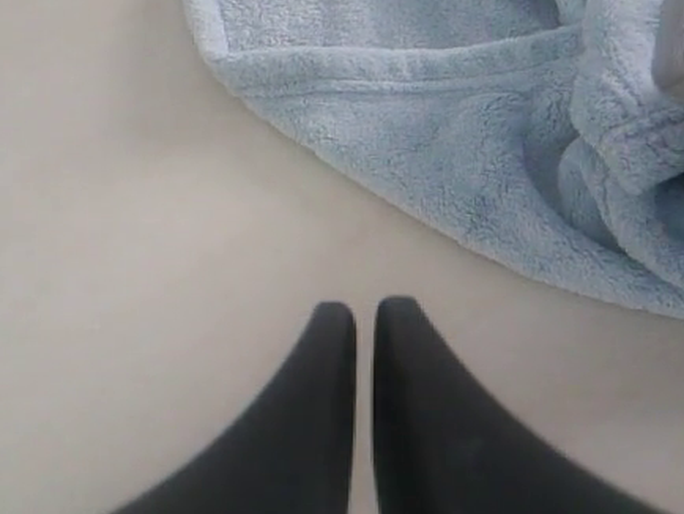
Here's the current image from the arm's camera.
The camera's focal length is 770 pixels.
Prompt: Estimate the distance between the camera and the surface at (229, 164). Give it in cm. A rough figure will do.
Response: Roughly 36 centimetres

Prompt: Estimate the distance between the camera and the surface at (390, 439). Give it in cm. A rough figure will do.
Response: Roughly 10 centimetres

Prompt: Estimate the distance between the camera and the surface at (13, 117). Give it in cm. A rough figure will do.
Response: Roughly 39 centimetres

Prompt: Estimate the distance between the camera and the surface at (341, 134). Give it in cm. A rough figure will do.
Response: Roughly 35 centimetres

